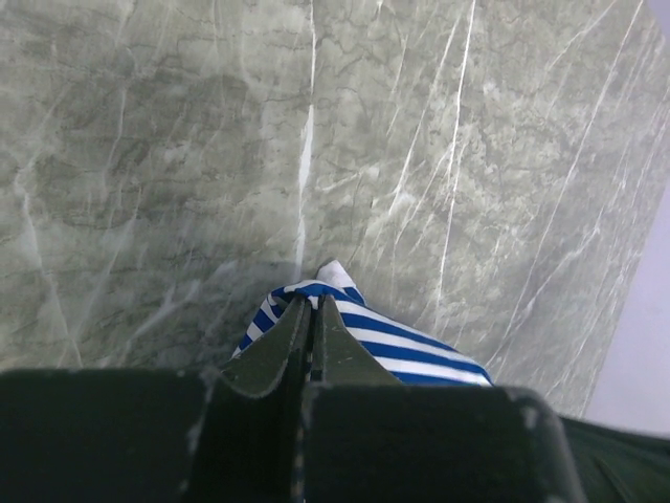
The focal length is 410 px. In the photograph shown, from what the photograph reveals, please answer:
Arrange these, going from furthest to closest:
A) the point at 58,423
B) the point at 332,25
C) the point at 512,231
the point at 512,231, the point at 332,25, the point at 58,423

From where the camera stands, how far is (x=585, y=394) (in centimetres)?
61.1

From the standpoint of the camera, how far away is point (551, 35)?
0.256 m

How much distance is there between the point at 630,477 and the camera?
0.203m

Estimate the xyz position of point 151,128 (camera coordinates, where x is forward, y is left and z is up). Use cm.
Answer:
(12.2, 5.4, 3.8)

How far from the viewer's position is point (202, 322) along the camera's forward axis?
0.152 m

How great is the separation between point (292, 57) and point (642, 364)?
70.8cm

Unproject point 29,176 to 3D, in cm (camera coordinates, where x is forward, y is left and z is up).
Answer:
(10.6, 7.9, 2.0)

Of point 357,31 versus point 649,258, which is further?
point 649,258

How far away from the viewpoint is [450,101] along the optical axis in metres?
0.209

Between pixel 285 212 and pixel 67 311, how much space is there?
0.263 feet

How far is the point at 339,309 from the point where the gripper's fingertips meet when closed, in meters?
0.014

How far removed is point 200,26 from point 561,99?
26.6 centimetres

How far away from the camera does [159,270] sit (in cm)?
13.5

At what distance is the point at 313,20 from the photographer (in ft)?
0.481

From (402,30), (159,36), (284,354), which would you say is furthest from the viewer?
(402,30)

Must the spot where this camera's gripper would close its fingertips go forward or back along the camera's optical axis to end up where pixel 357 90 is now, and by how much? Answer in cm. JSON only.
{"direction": "forward", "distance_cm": 1.9}

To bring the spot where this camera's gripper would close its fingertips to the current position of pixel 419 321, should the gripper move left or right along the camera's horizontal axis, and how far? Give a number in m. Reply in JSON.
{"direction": "right", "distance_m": 0.058}

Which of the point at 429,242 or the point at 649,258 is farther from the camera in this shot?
the point at 649,258

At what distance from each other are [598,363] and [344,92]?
633 millimetres

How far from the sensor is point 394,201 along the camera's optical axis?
202mm

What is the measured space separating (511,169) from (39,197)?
258 millimetres

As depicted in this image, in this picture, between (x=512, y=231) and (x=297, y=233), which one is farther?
(x=512, y=231)

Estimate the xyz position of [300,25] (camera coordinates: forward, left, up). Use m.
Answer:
(0.144, 0.012, 0.081)

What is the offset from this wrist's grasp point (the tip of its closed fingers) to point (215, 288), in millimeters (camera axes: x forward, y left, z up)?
(2, 38, 5)

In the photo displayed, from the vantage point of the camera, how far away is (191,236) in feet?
0.457
